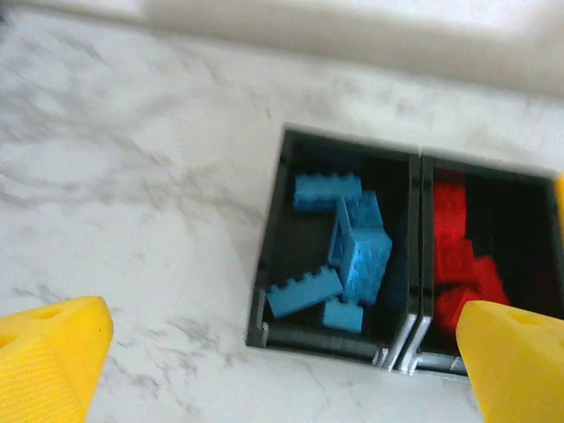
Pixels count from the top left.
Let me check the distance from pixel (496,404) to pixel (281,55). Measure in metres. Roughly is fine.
around 0.43 m

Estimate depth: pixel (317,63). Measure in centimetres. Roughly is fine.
around 43 cm

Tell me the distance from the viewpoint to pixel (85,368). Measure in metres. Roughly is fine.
around 0.08 m

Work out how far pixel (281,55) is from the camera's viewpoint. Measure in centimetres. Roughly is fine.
around 43 cm

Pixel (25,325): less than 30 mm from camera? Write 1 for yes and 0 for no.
0

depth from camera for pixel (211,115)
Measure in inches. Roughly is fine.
around 15 in

